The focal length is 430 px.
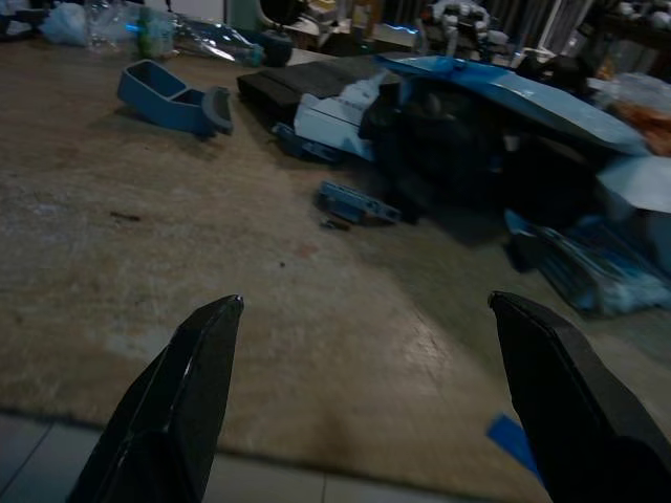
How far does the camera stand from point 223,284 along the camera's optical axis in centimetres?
22.8

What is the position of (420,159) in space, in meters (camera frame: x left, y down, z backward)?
(-0.061, -0.063, -0.312)

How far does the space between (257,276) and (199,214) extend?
0.070 metres

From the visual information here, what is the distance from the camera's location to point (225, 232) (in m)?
0.266

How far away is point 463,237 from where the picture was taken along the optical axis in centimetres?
30.8

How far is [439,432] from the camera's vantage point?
0.178 m

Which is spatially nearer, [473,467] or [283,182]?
[473,467]

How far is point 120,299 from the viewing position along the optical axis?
0.679ft

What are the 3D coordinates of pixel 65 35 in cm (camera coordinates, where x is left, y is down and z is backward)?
(33.9, -26.4, -53.5)

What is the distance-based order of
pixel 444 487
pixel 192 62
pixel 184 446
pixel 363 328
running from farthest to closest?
pixel 192 62, pixel 363 328, pixel 444 487, pixel 184 446

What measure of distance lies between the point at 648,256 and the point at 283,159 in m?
0.279

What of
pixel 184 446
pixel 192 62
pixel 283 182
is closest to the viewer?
pixel 184 446

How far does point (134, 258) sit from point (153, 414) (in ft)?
0.612

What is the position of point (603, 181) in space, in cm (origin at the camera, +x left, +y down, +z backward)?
(-18.5, -4.5, -29.6)

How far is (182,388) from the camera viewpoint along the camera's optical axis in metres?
0.072

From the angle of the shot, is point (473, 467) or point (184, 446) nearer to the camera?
point (184, 446)

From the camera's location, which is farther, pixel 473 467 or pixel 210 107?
pixel 210 107

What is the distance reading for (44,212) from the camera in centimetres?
25.3

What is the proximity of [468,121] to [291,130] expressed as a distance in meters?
0.155

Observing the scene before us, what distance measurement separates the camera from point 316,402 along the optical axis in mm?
179

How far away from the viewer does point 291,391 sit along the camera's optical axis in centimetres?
18.2

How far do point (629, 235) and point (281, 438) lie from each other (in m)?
0.273

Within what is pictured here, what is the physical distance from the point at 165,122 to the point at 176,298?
23.0cm
